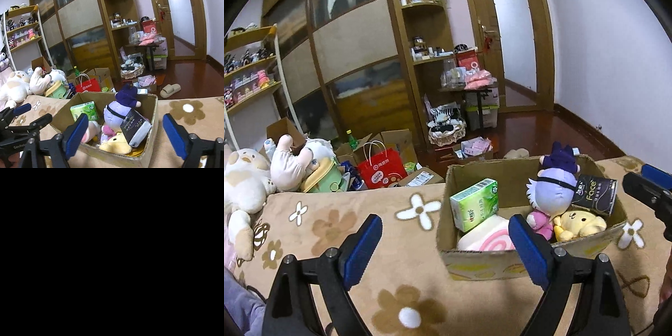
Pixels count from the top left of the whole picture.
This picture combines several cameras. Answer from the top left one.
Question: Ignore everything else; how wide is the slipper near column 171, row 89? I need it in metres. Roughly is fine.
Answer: about 0.11 m

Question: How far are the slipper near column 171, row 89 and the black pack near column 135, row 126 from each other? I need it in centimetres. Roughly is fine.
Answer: about 91 cm

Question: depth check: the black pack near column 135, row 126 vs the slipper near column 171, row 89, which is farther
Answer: the slipper

